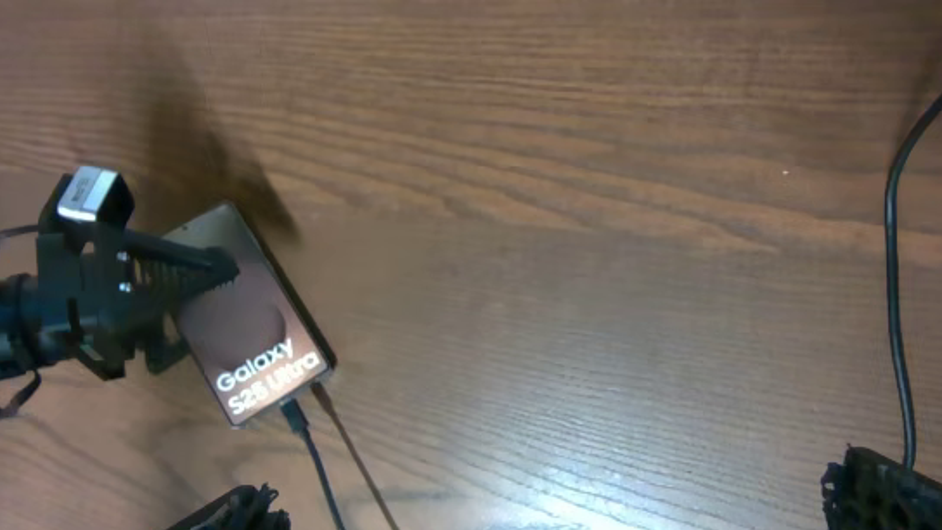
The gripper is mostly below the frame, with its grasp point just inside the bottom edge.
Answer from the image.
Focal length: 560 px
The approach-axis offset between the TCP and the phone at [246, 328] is 28.3 cm.
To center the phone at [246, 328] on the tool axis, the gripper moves 20.4 cm to the left and 10.7 cm down.
